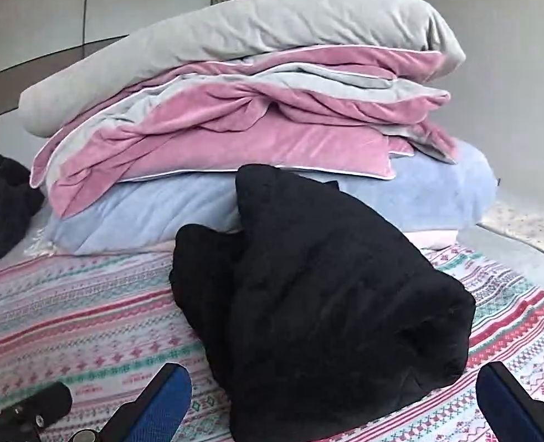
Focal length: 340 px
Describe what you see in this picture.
A crumpled black piece of fabric lies on a colourful striped, patterned cover, in front of a pile of grey, pink and light blue bedding, with parts of a gripper at the bottom edge.
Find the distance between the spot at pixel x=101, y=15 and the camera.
Approx. 174.8cm.
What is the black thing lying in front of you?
It's a bundled-up piece of soft black fabric, possibly a garment or a blanket.
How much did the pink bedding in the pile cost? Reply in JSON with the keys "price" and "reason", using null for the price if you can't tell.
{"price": null, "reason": "The price can't be told from the photo."}
